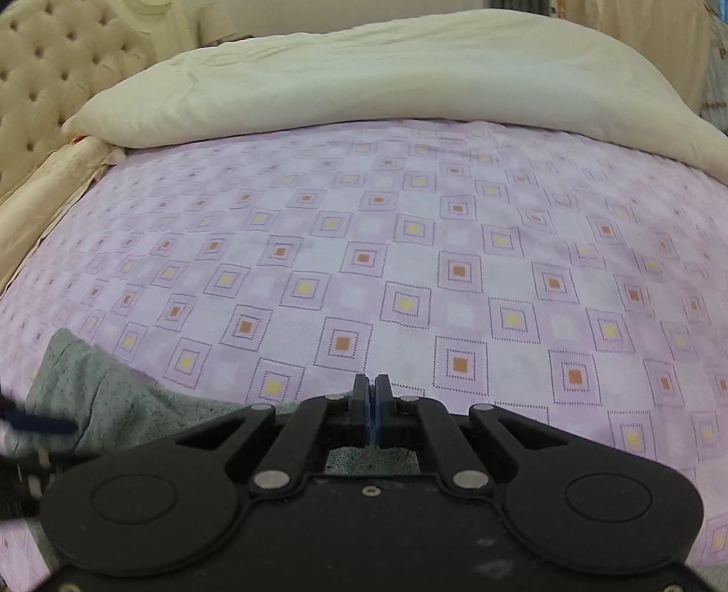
**Question:** Which sits further from the lens, the spot at pixel (x=254, y=431) or the spot at pixel (x=230, y=385)?
**Answer:** spot at pixel (x=230, y=385)

**Question:** Distance between the spot at pixel (x=230, y=385) and the spot at pixel (x=176, y=445) please
Report lengths in cm. Number only.
**Answer:** 13.7

**Question:** The spot at pixel (x=436, y=411) vs the spot at pixel (x=176, y=445), which is nearer the lens?
**Answer:** spot at pixel (x=176, y=445)

**Question:** Checking: how far is the spot at pixel (x=254, y=431) from the spot at pixel (x=459, y=365)? Report lengths in cm. Number only.
**Answer:** 14.3

**Question:** For this image, determine the depth of the spot at pixel (x=459, y=365). Report lengths in cm. Number only.
**Answer:** 19.1

**Question:** Seen from the camera, which is farther off, the spot at pixel (x=521, y=482) or the spot at pixel (x=465, y=386)?
**Answer:** spot at pixel (x=465, y=386)

